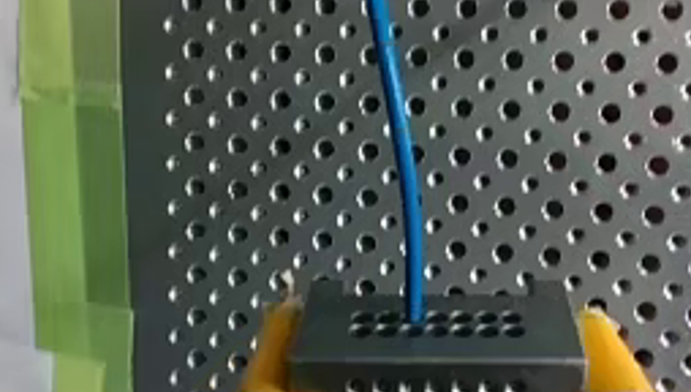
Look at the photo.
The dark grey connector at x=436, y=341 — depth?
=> 4.4 inches
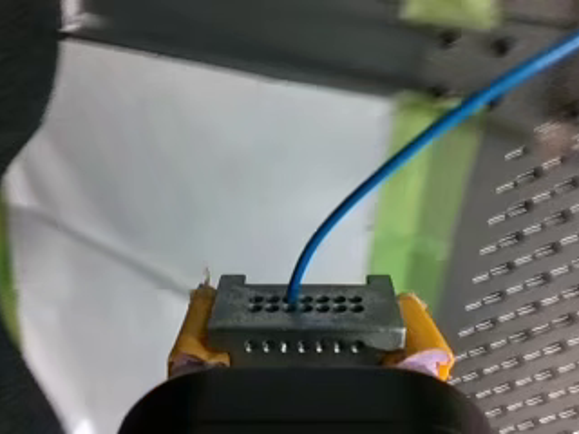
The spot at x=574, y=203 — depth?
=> 11.8 inches
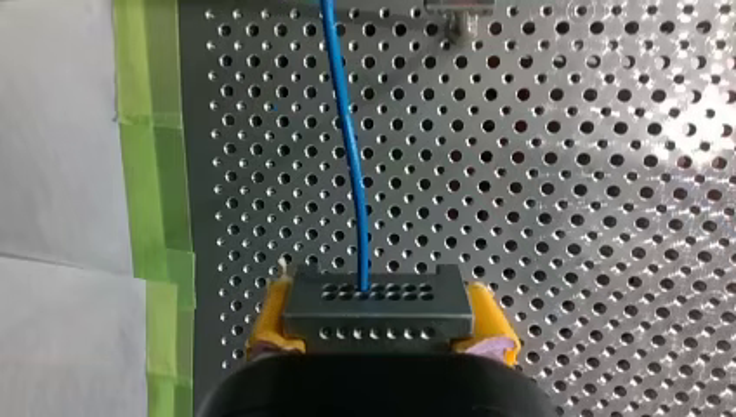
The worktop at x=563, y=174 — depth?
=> 13.5 inches
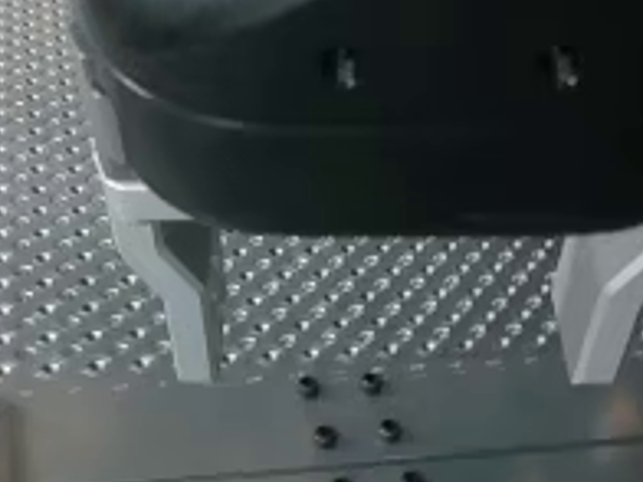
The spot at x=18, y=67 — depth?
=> 25.6 inches
